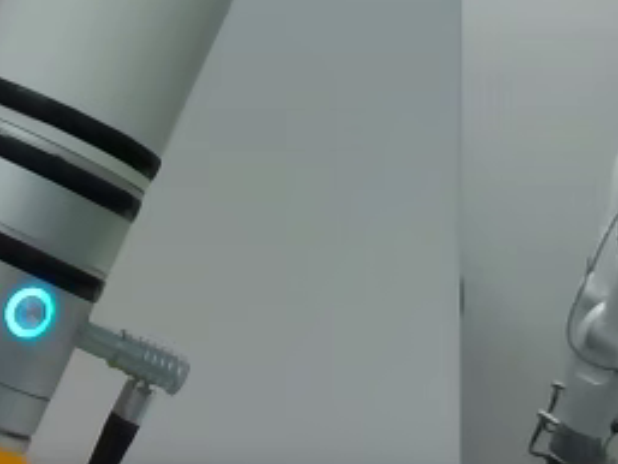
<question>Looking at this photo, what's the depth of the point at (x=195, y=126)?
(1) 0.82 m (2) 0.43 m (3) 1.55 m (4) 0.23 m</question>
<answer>1</answer>
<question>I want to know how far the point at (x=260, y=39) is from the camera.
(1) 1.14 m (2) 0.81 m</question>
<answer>2</answer>
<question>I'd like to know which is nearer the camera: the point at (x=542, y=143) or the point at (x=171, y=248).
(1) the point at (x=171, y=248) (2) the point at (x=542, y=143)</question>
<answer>1</answer>
